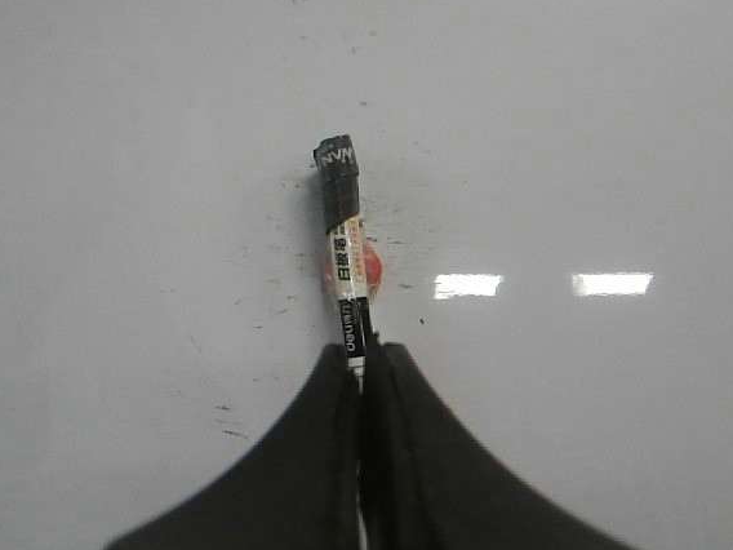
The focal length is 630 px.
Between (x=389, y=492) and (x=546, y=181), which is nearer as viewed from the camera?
(x=389, y=492)

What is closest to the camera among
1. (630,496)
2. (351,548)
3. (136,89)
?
(351,548)

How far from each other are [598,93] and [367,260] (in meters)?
0.151

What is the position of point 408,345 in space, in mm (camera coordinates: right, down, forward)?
(21, 36, 326)

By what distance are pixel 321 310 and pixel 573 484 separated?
151mm

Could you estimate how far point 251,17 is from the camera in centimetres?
34.1

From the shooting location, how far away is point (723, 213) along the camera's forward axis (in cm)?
32.3

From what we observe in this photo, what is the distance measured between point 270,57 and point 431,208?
12.0 cm

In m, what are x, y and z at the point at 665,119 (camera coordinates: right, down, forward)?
(0.155, -0.081, 0.327)

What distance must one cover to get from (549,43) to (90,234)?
26.3cm

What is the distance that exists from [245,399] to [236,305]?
4.8 centimetres

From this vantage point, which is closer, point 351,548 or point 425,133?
point 351,548

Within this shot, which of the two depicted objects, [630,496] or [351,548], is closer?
[351,548]

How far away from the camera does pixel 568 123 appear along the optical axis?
1.081ft

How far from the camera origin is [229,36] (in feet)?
1.118

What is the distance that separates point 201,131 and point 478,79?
0.150 meters

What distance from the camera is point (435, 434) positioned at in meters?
0.084

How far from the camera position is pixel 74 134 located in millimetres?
339

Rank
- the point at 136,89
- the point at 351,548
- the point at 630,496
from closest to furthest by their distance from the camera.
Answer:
the point at 351,548, the point at 630,496, the point at 136,89

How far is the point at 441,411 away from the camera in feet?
0.301

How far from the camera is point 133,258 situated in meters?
0.333

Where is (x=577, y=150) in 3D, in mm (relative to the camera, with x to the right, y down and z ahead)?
(110, -65, 328)

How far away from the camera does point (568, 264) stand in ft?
1.066
